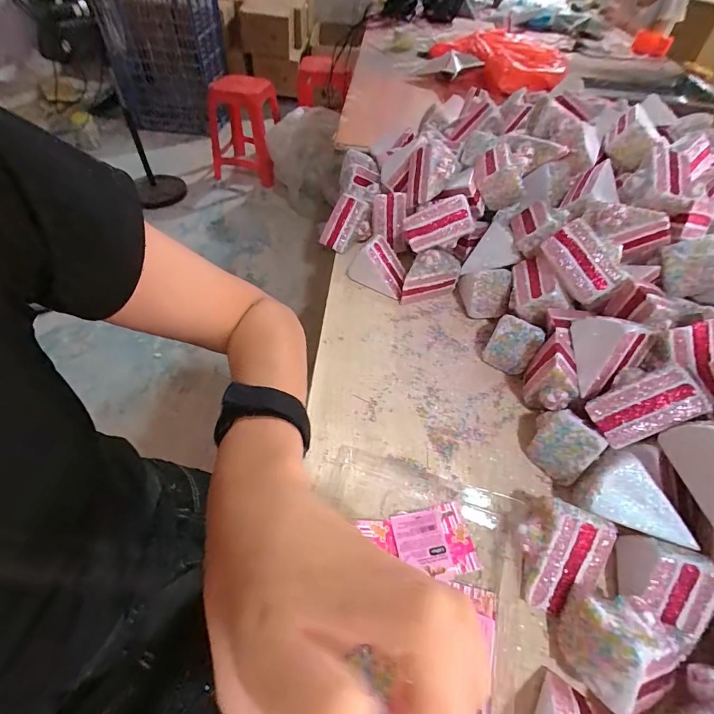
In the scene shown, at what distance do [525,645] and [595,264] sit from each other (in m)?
0.375

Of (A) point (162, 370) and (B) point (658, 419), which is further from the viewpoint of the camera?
(A) point (162, 370)

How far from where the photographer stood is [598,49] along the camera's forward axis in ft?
5.579

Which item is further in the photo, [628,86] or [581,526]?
[628,86]

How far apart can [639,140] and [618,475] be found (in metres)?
0.523

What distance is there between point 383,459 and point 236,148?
8.387ft

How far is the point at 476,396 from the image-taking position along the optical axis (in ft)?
1.483

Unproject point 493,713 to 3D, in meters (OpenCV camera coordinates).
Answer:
(0.101, 0.263, 0.283)

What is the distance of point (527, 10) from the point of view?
209.3cm

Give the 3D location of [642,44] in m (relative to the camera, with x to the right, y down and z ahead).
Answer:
(1.283, -1.404, 1.720)

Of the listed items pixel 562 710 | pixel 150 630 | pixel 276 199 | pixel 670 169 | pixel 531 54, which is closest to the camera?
pixel 562 710

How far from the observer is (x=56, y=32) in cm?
194.4

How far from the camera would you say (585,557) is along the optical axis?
31.4 cm

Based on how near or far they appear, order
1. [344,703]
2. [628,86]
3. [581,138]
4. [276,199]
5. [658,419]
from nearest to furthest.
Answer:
[344,703] → [658,419] → [581,138] → [628,86] → [276,199]

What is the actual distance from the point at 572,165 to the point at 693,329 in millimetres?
324

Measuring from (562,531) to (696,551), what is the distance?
110 mm

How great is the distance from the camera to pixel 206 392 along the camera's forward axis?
1.291 m

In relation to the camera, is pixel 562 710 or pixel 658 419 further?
pixel 658 419

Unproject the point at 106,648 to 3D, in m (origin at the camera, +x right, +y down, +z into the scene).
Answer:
(-0.185, 0.215, 0.283)

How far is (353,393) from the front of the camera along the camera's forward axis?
1.475ft

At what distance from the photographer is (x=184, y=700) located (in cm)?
30.7

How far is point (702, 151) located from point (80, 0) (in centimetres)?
215.3

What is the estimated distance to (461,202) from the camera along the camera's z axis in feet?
1.627
